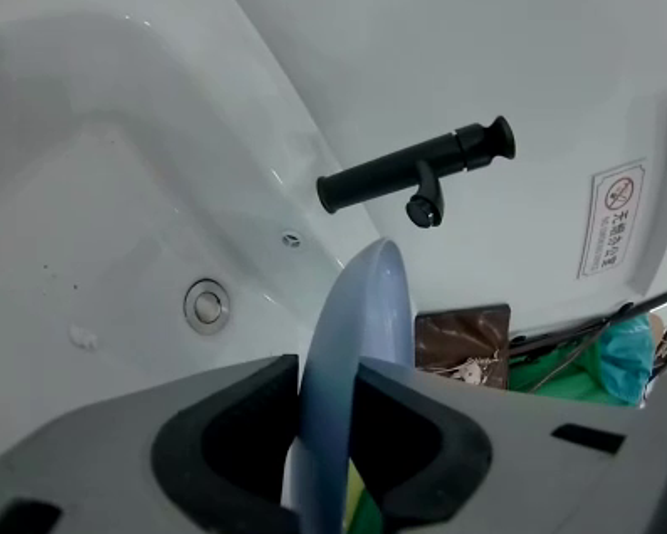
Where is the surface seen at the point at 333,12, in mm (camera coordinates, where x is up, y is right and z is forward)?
(277, 6, 197)

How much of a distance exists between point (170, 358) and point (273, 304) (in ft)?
0.499

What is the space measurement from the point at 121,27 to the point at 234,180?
164 mm

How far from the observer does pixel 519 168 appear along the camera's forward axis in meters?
0.306

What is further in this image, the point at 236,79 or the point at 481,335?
the point at 481,335

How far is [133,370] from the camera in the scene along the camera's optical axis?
7.00 inches

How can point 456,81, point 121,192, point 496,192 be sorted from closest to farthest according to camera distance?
point 121,192 < point 456,81 < point 496,192

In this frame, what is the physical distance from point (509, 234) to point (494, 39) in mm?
303

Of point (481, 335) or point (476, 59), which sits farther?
point (481, 335)

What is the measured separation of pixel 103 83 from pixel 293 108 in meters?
0.192

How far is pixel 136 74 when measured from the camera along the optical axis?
13.5 centimetres

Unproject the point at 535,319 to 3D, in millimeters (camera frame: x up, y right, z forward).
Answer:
(-137, 478, 526)

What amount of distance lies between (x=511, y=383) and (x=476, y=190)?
51.2cm

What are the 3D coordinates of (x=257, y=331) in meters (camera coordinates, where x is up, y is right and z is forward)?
(-0.085, -0.095, 0.315)

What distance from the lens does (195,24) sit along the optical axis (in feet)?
0.458

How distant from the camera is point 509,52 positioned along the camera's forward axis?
200 mm

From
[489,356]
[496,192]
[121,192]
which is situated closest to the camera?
[121,192]

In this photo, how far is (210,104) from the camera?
0.167m

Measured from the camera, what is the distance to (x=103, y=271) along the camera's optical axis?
6.44 inches

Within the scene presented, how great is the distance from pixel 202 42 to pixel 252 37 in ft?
0.250

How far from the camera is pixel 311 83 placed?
263mm

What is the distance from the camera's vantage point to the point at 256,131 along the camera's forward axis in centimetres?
20.3

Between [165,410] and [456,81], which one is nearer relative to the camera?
[165,410]
